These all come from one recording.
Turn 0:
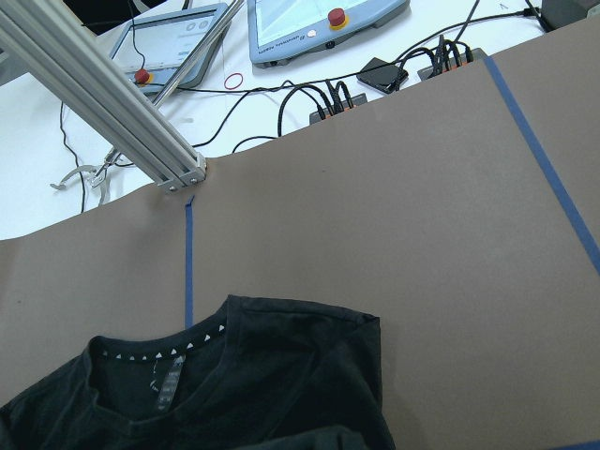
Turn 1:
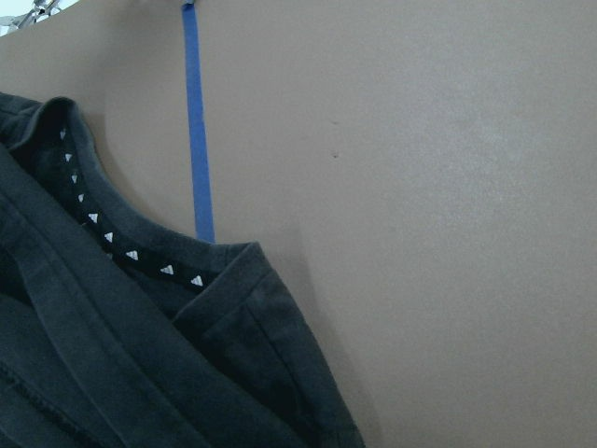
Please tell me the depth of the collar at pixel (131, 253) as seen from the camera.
22.0 cm

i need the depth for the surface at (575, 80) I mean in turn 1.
20.5 cm

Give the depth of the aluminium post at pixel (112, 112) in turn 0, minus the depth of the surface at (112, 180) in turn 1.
20.9 cm

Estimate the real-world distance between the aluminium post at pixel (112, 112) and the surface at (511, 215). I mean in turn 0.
41.9 cm

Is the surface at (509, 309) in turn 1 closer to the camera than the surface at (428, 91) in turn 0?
Yes

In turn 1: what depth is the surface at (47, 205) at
23.8 cm

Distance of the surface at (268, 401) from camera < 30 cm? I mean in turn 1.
Yes

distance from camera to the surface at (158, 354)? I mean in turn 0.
47.2 cm

